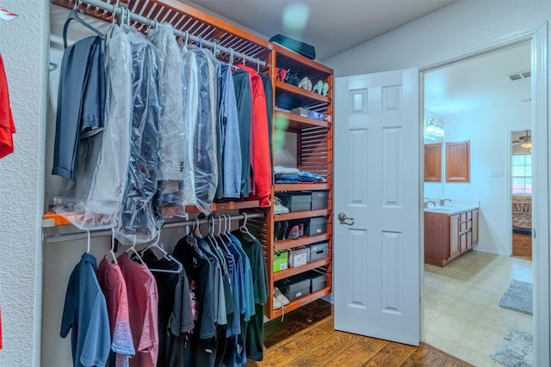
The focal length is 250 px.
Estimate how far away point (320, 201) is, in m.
2.139
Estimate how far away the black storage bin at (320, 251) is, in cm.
213.1
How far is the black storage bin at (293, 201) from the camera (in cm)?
198.0
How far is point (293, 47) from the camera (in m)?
1.938
